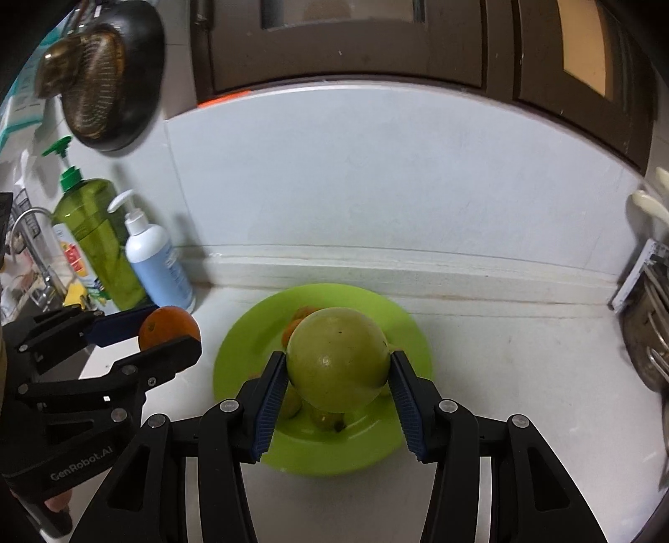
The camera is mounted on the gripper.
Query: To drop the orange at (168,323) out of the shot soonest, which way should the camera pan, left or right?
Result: right
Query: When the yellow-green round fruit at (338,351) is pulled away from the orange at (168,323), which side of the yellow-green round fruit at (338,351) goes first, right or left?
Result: right
